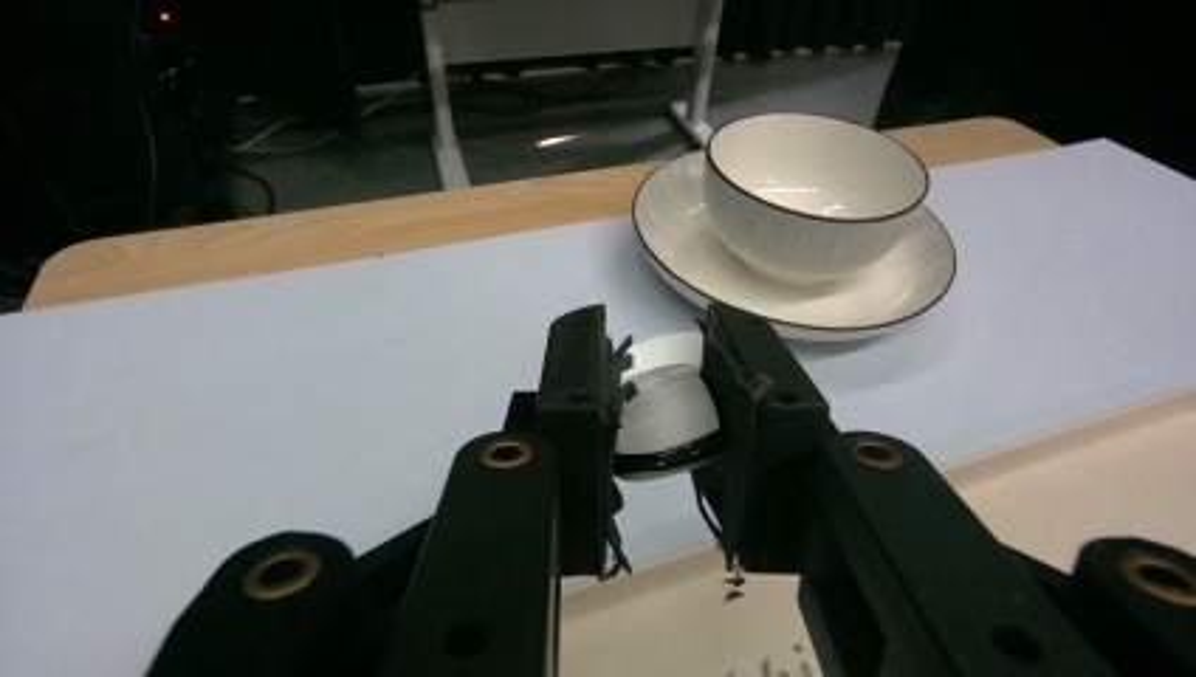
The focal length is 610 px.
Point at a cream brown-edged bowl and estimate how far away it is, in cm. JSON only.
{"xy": [816, 187], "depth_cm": 36.6}
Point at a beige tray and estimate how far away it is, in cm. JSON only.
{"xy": [1093, 480], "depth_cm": 26.6}
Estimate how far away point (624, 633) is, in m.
0.21
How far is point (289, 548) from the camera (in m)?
0.06
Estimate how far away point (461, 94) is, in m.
2.03
